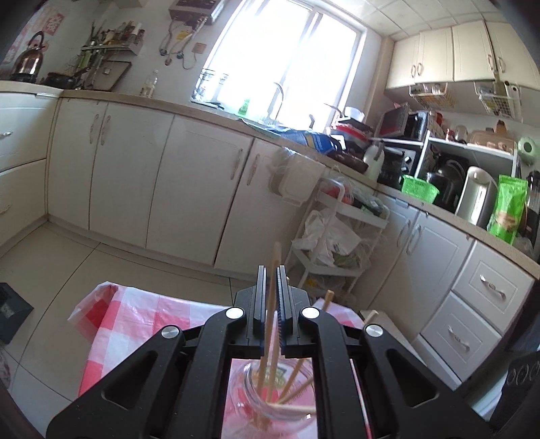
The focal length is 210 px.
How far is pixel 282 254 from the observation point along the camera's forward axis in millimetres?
1039

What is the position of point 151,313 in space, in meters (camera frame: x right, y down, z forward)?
(-0.169, 0.136, 0.245)

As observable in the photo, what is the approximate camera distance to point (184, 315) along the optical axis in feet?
0.901

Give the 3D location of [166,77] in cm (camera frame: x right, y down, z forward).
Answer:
(-68.5, -95.7, 102.6)

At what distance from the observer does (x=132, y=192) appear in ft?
2.633

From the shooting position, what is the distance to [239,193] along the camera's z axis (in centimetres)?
91.0

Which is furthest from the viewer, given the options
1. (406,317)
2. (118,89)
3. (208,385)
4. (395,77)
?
(395,77)

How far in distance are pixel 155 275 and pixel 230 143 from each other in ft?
2.315

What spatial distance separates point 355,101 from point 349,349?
5.874 feet

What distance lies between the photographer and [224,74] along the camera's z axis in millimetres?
1212

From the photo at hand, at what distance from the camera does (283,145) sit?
0.879 meters

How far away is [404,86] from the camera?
108.9 cm

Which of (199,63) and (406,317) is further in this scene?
(199,63)

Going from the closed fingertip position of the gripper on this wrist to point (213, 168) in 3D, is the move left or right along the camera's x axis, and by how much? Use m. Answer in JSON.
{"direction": "left", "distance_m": 0.237}

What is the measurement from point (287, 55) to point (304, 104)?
0.448m

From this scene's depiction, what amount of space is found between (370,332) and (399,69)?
1.978 m

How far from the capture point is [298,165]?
78.9 cm

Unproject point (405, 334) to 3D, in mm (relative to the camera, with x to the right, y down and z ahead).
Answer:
(598, 501, 658)

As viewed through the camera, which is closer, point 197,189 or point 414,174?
point 197,189

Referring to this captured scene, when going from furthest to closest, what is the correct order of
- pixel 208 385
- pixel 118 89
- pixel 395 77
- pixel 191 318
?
pixel 395 77
pixel 118 89
pixel 191 318
pixel 208 385

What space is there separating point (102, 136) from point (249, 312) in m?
1.041

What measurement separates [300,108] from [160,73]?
42.40 inches

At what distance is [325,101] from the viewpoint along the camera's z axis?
1.443 meters

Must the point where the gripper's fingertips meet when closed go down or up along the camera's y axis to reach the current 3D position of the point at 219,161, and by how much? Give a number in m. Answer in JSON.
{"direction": "up", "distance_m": 0.284}

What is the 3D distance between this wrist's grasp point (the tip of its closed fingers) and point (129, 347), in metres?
0.214

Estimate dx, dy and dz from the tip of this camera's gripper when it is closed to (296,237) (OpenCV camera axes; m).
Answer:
(0.134, 0.049, 0.842)
